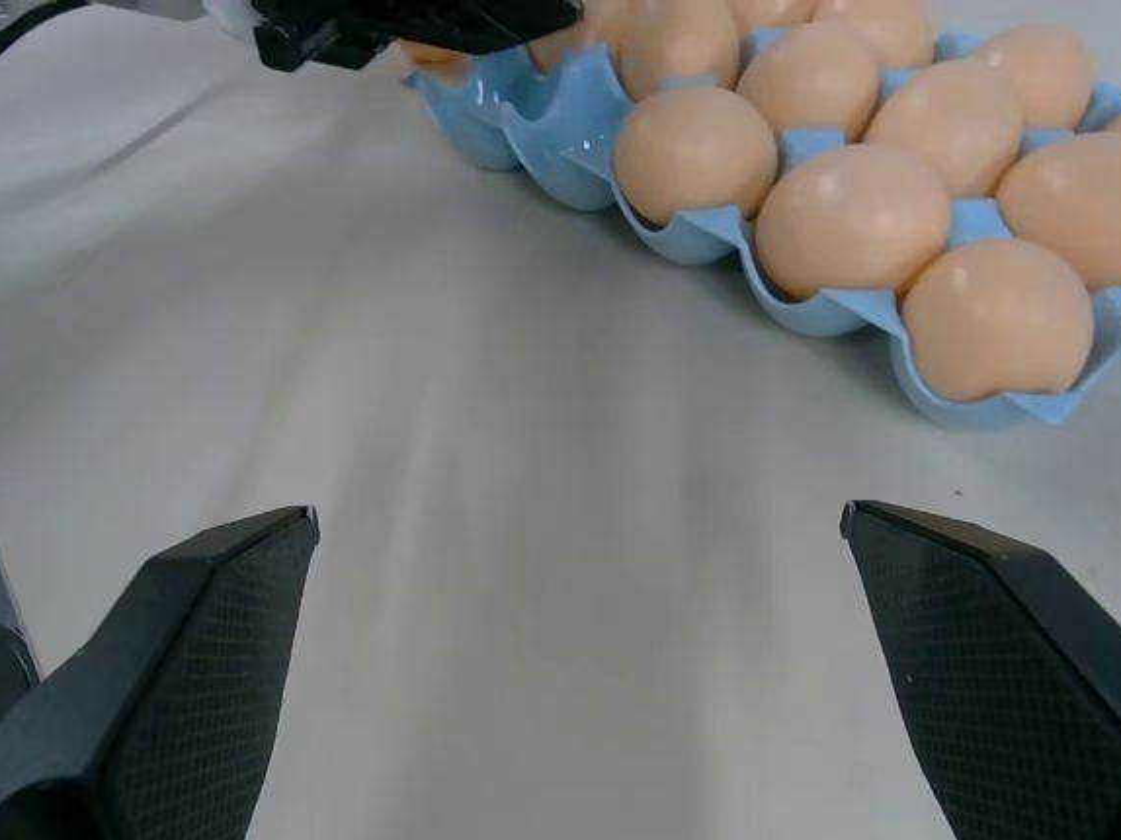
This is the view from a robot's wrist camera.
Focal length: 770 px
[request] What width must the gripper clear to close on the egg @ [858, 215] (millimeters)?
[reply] about 46 mm
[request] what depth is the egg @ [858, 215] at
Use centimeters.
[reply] about 18.4 cm
